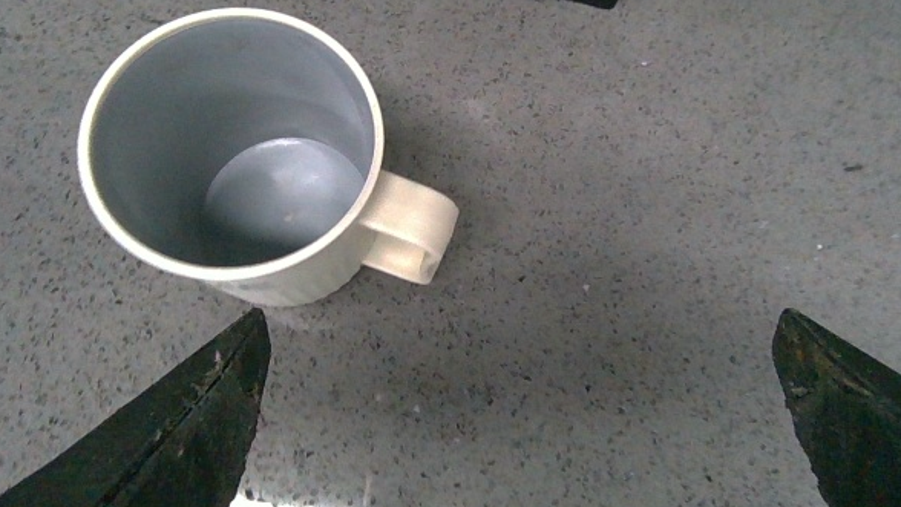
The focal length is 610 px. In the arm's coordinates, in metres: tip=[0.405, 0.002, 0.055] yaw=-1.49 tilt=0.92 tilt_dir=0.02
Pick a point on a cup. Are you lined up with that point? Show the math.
Cup: pixel (238, 155)
Where the gripper would land, going straight down: (443, 393)
Error right in the picture ≈ -0.093 m
Error up in the picture ≈ 0.097 m
Picture right, in the arm's axes = (cos(yaw), sin(yaw)) = (cos(-1.49), sin(-1.49)) = (0.081, -0.997)
Picture up, in the arm's axes = (-sin(yaw), cos(yaw)) = (0.997, 0.081)
Move = error right × picture right + error up × picture up = -0.093 × (0.081, -0.997) + 0.097 × (0.997, 0.081) = (0.089, 0.101) m
Goal = tip + move = (0.405, 0.002) + (0.089, 0.101) = (0.494, 0.103) m
Distance to move = √(0.089² + 0.101²) = 0.135 m
Lined up (within 0.02 m)? 0.135 ≥ 0.02, so no
